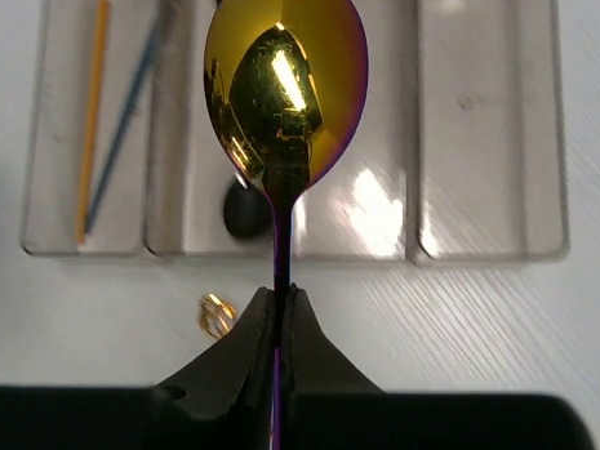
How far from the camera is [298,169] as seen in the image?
0.398 feet

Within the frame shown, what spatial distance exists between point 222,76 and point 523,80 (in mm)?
288

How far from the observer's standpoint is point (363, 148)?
0.35 meters

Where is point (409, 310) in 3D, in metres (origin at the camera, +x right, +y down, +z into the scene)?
(0.072, 0.056, 0.328)

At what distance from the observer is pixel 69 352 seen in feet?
1.15

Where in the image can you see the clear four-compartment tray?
[485,120]

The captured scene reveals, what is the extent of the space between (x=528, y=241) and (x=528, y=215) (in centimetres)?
1.7

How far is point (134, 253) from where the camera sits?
1.172 ft

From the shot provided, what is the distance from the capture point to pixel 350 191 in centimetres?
34.6

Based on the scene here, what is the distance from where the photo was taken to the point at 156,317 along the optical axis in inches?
13.68

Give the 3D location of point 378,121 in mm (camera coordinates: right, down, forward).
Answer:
(54, -71, 353)

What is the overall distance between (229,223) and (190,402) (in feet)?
0.88

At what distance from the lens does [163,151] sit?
1.204 ft

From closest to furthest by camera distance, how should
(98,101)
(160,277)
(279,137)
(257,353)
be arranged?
(257,353)
(279,137)
(160,277)
(98,101)

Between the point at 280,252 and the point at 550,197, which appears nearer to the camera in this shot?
the point at 280,252

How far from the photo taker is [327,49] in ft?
0.39

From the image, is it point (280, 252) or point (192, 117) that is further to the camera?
point (192, 117)

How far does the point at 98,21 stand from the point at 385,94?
8.84 inches
